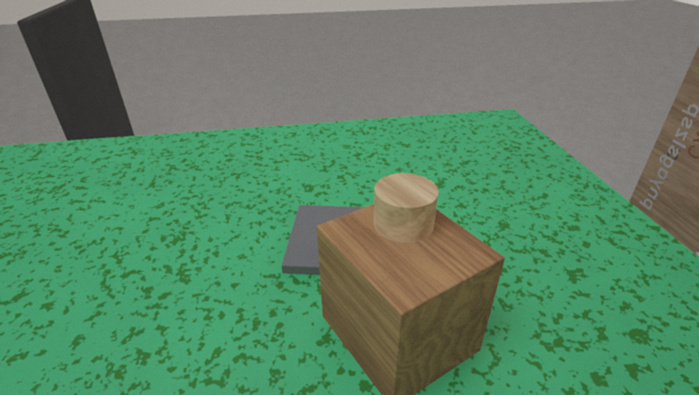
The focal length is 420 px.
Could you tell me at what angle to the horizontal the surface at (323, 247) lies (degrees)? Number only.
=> 90
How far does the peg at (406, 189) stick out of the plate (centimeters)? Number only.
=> 2.2
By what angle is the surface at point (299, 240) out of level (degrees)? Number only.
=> 0
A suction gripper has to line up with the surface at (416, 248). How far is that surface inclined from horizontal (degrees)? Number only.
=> 0
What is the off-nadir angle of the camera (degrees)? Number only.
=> 56
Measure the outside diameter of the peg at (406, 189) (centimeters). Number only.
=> 3.2
